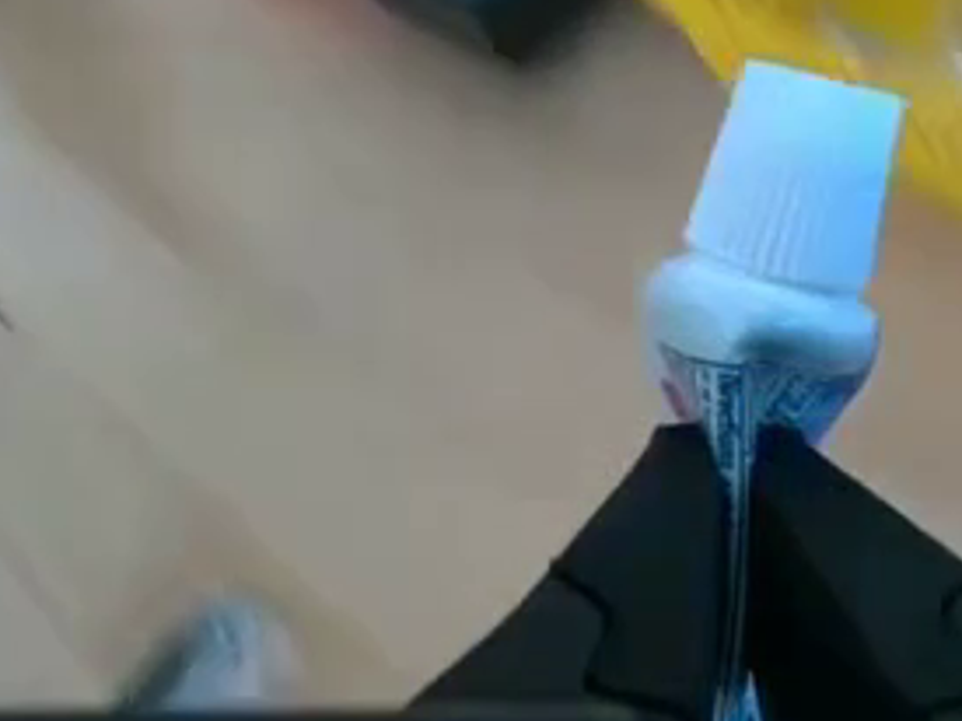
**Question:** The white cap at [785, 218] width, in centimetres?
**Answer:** 1.7 cm

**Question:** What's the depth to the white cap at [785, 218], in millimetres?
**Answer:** 107 mm

